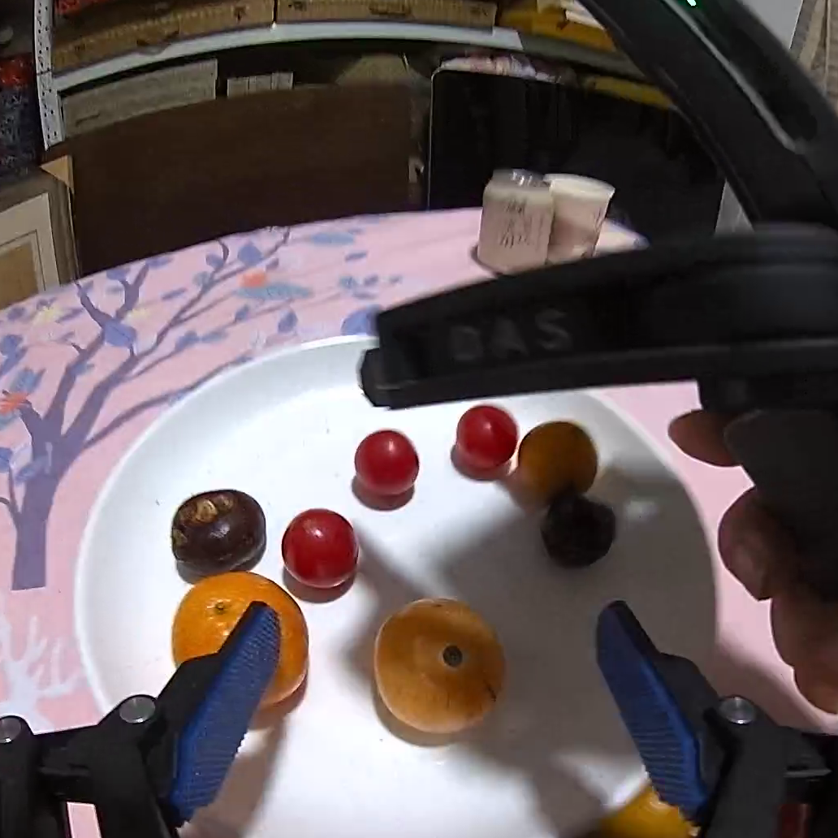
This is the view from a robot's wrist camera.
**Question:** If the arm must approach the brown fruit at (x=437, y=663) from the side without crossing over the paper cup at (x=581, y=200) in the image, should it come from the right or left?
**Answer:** left

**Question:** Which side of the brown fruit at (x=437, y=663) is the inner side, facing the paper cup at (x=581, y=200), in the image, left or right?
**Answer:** right

